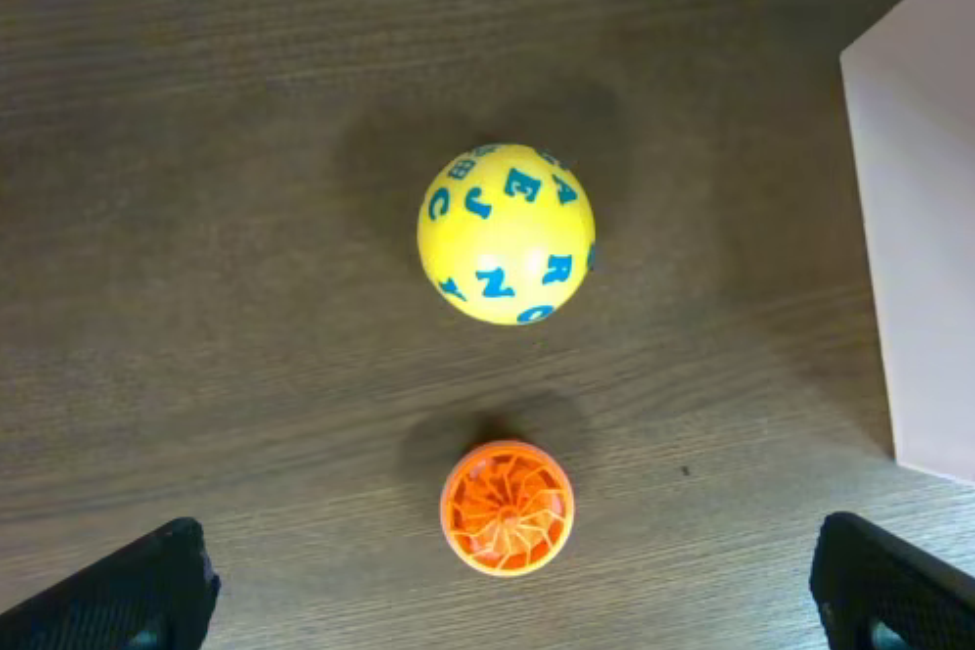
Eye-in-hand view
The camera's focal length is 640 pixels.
**To put the orange toy at (506, 504) at the yellow ball at (506, 224), which way in the frame must it move? Select up or down.
[A] up [B] down**
A

**Does pushing the gripper 20 centimetres ahead make its fingertips overshoot the orange toy at (506, 504)?
[A] Yes [B] No**
A

